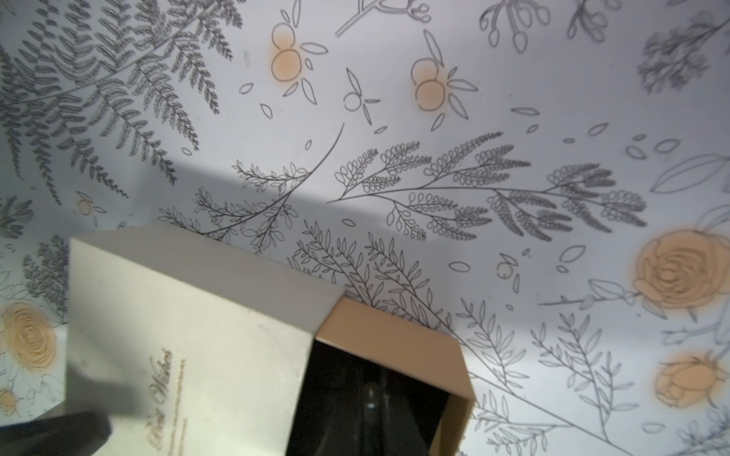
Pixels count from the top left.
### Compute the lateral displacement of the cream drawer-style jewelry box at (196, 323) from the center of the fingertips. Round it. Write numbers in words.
Six centimetres to the left

